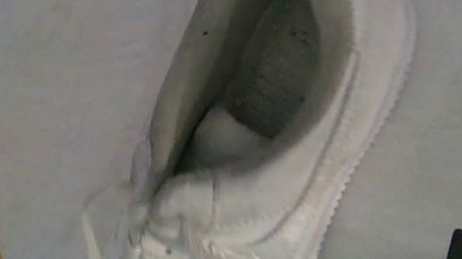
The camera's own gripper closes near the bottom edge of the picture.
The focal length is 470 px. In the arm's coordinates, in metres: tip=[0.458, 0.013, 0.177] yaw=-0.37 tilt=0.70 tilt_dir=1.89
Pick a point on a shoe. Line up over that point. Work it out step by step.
Shoe: at (284, 80)
Going straight down, the gripper lands at: (376, 164)
Error right in the picture: about -0.039 m
Error up in the picture: about 0.043 m
Picture right, in the arm's axes = (cos(yaw), sin(yaw)) = (cos(-0.37), sin(-0.37)) = (0.932, -0.362)
Picture up, in the arm's axes = (-sin(yaw), cos(yaw)) = (0.362, 0.932)
Move = error right * picture right + error up * picture up = -0.039 * (0.932, -0.362) + 0.043 * (0.362, 0.932) = (-0.021, 0.054) m
New position = tip + move = (0.458, 0.013) + (-0.021, 0.054) = (0.437, 0.067) m
Distance to move = sqrt((-0.021)^2 + 0.054^2) = 0.058 m
Lined up already (within 0.02 m)? 0.058 >= 0.02, so no
